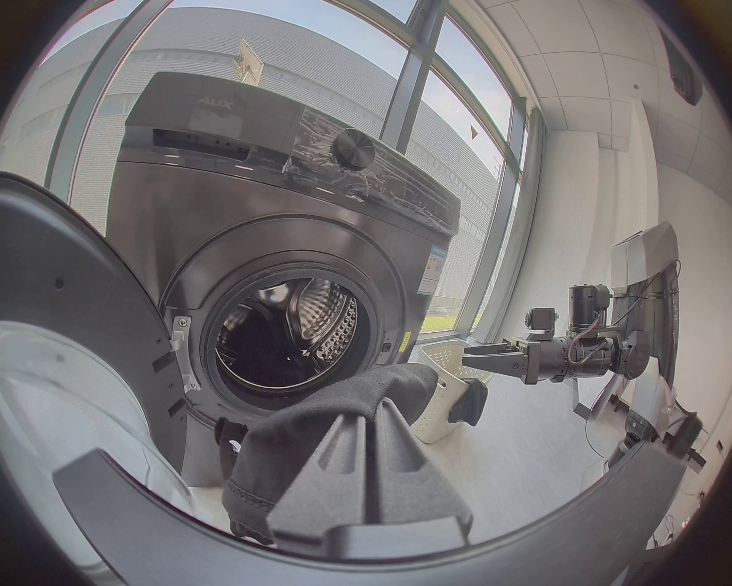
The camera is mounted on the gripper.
**Of the surface at 492,268 and the surface at 282,223, which is a longer way from the camera?**
surface at 492,268

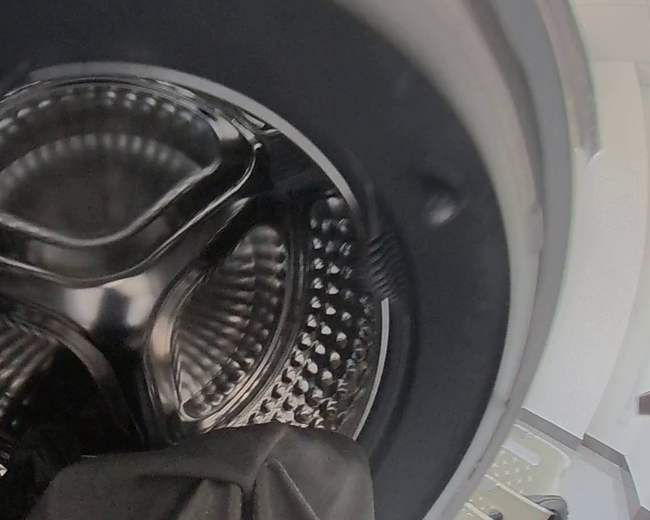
**Of the drum at 94,286 and the surface at 252,232, which is a longer way from the camera?**
surface at 252,232

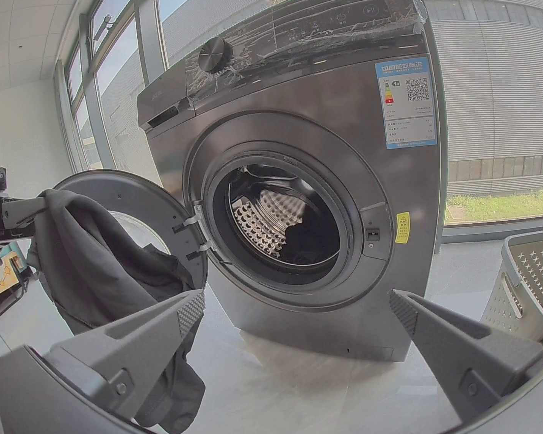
**Of the surface at 264,161 and the drum at 310,236, which is a longer way from the camera?**
drum at 310,236

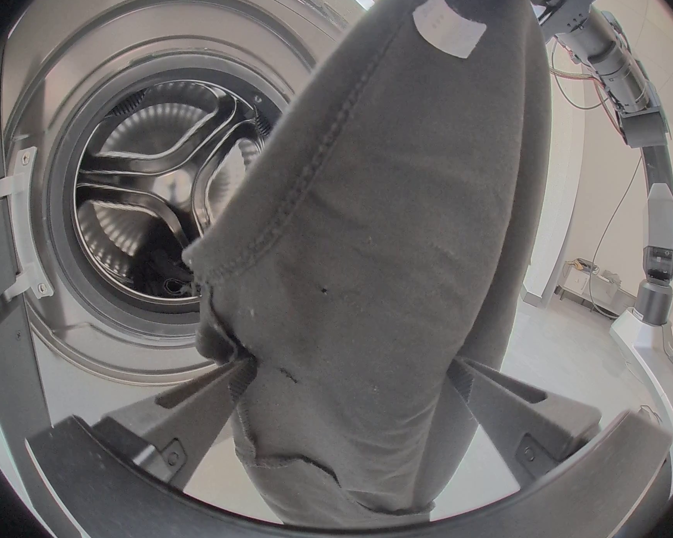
**Of the surface at 219,111 and the surface at 299,79, which is a longer way from the camera?**
surface at 219,111

